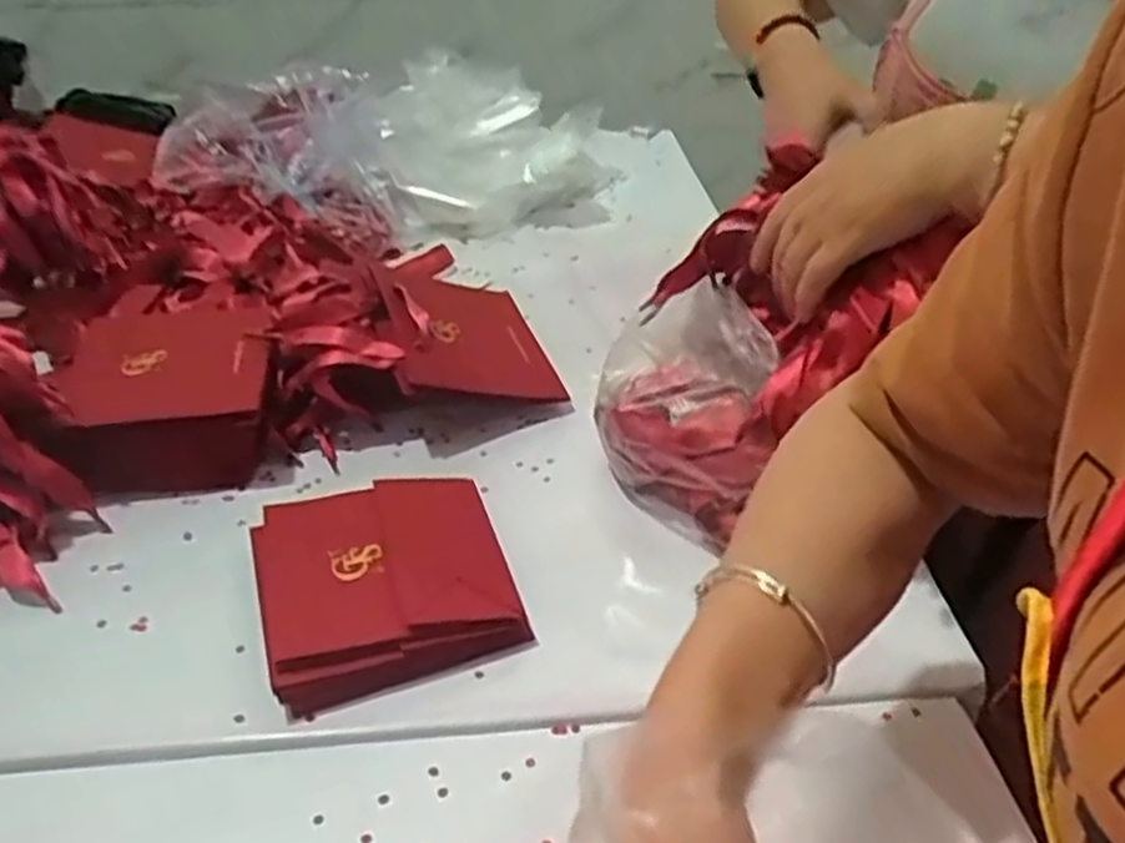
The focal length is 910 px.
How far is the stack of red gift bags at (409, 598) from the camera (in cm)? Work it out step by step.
Opposite edges: (261, 625), (499, 542)
True span ≈ 15.1 cm
Span in the image = √((499 - 261)² + (625 - 542)²) = 252 px
Depth = focal length × true span / span in the image = 910 × 15.1 / 252 = 54.5 cm
